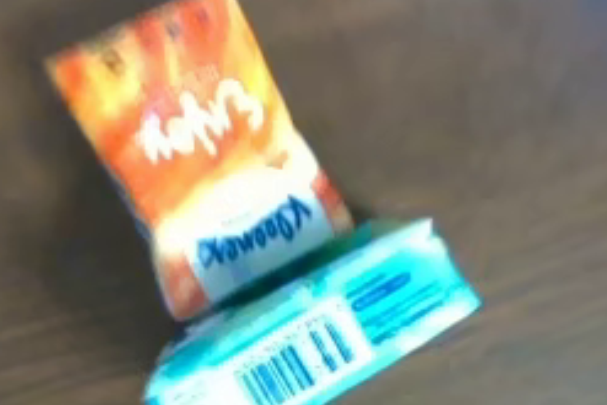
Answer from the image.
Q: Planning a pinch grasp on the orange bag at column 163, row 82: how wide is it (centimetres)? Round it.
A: About 5cm.
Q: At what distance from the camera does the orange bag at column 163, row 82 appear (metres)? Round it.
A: Its depth is about 0.20m.
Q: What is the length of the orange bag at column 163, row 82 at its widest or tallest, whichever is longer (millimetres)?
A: It measures roughly 74mm.
